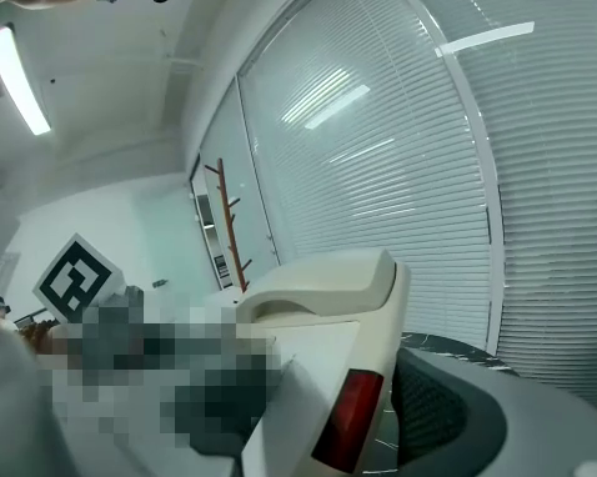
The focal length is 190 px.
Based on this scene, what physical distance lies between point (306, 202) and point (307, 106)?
1.467 feet

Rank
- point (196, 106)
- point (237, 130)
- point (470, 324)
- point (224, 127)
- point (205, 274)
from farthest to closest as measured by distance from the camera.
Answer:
point (205, 274) > point (196, 106) > point (224, 127) > point (237, 130) > point (470, 324)

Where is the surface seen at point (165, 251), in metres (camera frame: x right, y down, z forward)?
(-2.000, 0.151, 2.631)

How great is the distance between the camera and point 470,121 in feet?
1.134

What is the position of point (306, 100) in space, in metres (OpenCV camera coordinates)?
(0.016, -0.632, 0.783)

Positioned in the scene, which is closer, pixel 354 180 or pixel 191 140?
pixel 354 180

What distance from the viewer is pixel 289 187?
3.277 ft

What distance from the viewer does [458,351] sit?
0.400 metres

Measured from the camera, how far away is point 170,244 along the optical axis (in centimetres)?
268.4

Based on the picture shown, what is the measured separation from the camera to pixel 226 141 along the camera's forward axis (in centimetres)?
146.8

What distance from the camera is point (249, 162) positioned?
124.8cm

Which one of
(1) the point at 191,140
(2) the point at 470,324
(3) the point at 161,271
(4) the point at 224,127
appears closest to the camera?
(2) the point at 470,324

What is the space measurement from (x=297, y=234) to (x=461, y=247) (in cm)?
76.7

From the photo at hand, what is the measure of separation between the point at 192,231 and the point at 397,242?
10.026 ft

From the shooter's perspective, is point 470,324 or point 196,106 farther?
point 196,106

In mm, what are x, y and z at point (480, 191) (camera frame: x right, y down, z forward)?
(487, -148, 372)

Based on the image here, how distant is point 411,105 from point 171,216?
3211 millimetres

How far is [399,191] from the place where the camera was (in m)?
0.569

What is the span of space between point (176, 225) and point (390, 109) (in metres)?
3.120

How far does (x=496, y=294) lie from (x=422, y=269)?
250 millimetres

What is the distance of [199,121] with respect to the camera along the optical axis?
1.914m

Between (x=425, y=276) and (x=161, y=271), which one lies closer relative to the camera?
(x=425, y=276)

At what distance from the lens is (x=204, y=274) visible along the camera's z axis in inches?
114.57
